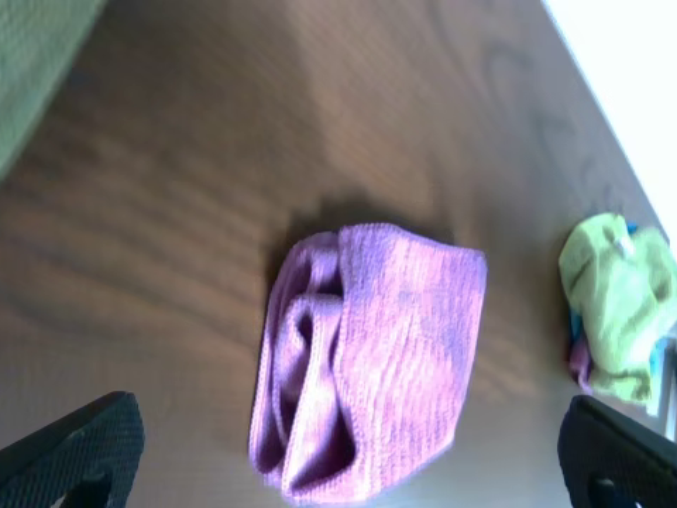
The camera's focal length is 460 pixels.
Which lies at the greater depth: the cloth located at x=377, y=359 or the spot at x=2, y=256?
The cloth located at x=377, y=359
